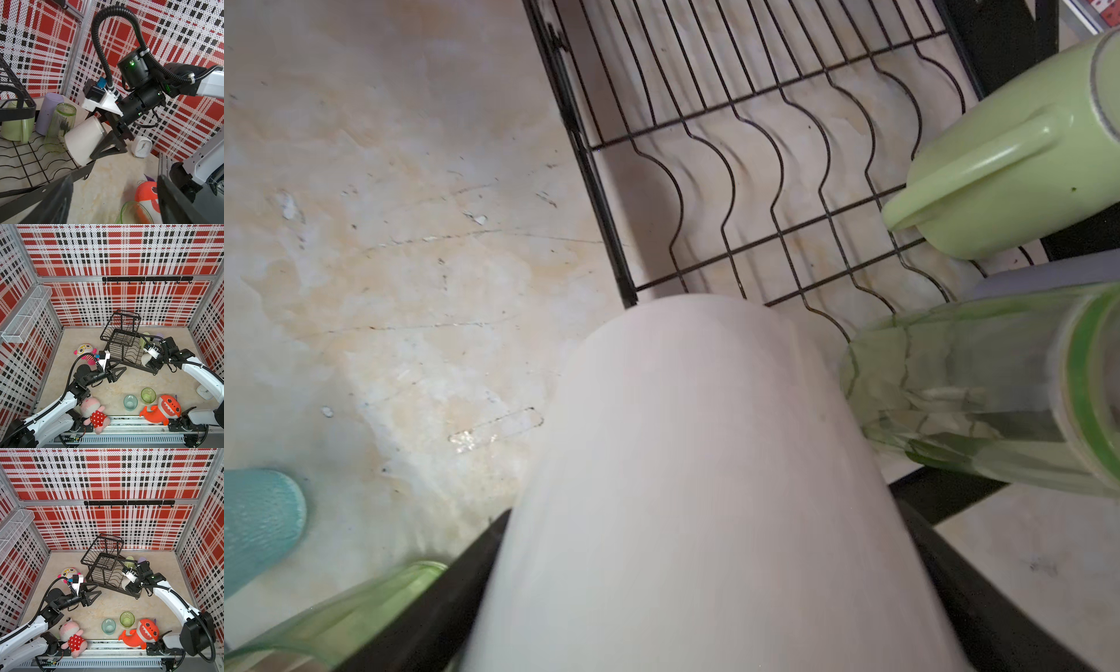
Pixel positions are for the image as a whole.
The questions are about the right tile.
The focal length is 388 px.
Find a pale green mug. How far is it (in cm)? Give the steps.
Pixel: (1041, 159)
Endpoints: (1006, 83), (1087, 218)
Span in the image = √((1087 - 1006)² + (218 - 83)²) = 157 px
Actual span ≈ 7.6 cm
Depth = focal length · actual span / span in the image = 388 · 7.6 / 157 = 18.8 cm
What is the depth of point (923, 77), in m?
0.279
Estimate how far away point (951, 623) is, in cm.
6.3
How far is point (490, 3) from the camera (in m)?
0.282
